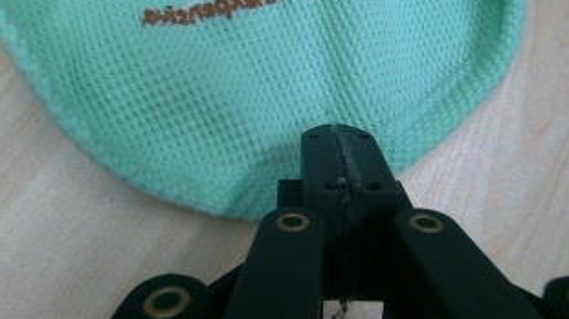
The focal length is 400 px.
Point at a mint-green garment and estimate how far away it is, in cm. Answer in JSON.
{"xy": [208, 33], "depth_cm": 10.0}
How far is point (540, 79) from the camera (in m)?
0.14
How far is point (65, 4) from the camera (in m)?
0.10
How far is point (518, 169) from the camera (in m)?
0.12
